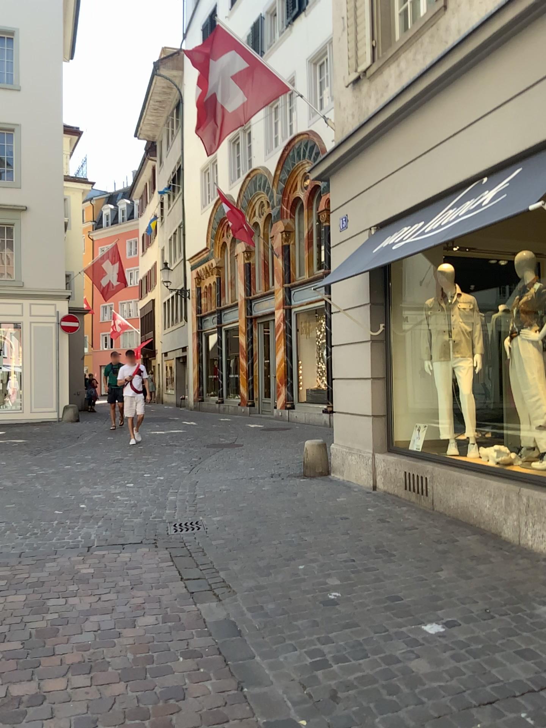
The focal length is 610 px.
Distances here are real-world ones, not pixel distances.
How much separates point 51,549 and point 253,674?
7.90 feet

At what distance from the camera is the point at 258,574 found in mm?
3969

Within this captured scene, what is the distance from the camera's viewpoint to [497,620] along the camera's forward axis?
3.14 metres

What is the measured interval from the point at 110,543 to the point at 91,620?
1.42 metres

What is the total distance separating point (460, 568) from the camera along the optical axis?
3.91 m

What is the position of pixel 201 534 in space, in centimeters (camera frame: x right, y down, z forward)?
(-58, 139, 487)

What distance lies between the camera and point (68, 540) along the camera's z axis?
187 inches

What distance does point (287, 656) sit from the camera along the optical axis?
2869 mm

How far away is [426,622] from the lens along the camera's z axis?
314 cm

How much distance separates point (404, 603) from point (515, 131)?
11.3 feet

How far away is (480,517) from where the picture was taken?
4.80 metres

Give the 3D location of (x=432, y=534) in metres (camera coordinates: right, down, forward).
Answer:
(1.22, 1.34, 4.68)

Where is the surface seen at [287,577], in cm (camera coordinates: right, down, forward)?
(8, 139, 390)

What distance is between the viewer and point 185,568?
409cm

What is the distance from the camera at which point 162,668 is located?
9.02 ft
